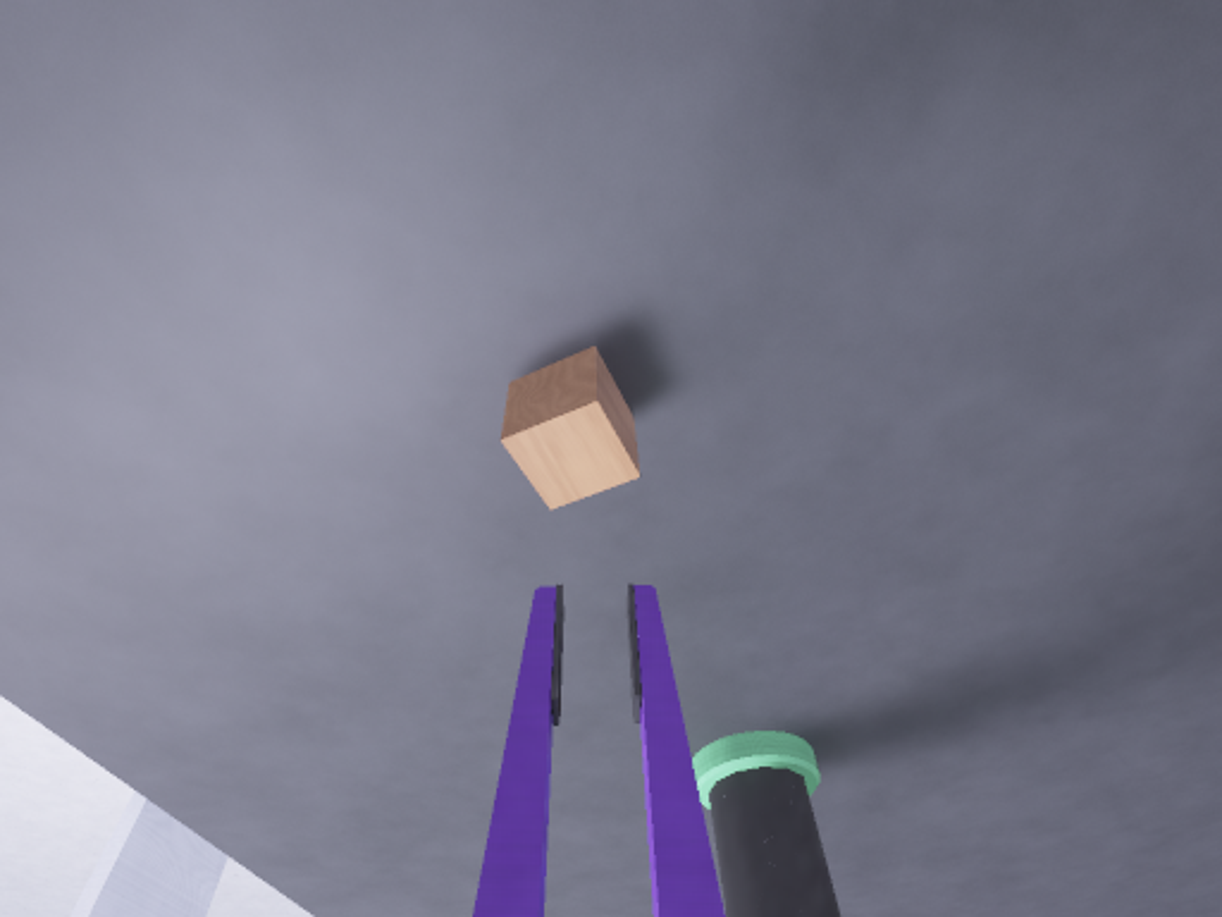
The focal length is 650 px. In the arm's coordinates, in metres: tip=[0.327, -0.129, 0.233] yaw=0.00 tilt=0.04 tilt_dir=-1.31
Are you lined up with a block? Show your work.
Block: at (571, 428)
Spot straight below the gripper: (587, 300)
Error right in the picture ~ -0.006 m
Error up in the picture ~ -0.031 m
Picture right, in the arm's axes = (cos(yaw), sin(yaw)) = (cos(0.00), sin(0.00)) = (1.000, 0.000)
Picture up, in the arm's axes = (-sin(yaw), cos(yaw)) = (0.000, 1.000)
Move = error right * picture right + error up * picture up = -0.006 * (1.000, 0.000) + (-0.031) * (0.000, 1.000) = (-0.006, -0.031) m
New position = tip + move = (0.327, -0.129) + (-0.006, -0.031) = (0.321, -0.160) m
Distance to move = sqrt((-0.006)**2 + (-0.031)**2) = 0.032 m
Lined up (within 0.02 m)? 0.032 >= 0.02, so no
